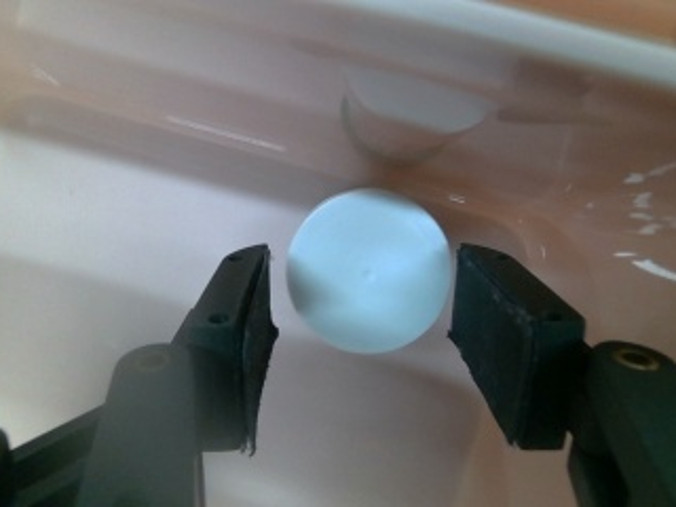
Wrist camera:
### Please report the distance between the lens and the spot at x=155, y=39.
15.2 centimetres

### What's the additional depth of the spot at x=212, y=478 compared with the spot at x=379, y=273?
8.3 centimetres

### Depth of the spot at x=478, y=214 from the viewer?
16.2 centimetres

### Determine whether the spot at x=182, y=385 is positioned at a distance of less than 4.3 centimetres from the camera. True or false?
False

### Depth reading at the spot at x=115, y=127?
16.2 centimetres

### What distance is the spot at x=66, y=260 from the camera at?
16.8 centimetres

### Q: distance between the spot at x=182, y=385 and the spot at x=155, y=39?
13.4 centimetres

